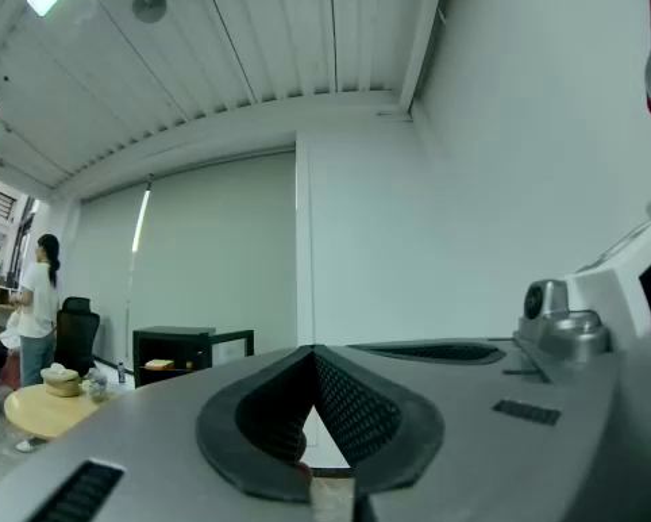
From the camera's point of view, is the spot at <420, 219> or the spot at <228, 206> farther away?
Answer: The spot at <228, 206>
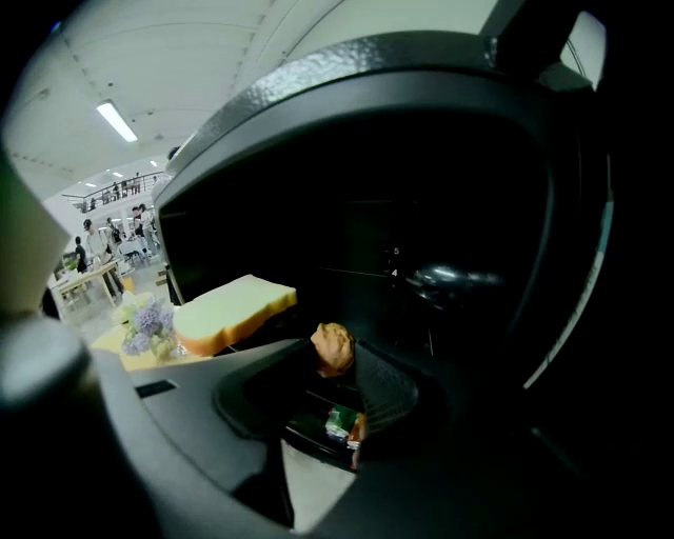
From the camera's point of view, is the spot at <207, 353> or the spot at <363, 365> farther away?
Answer: The spot at <207, 353>
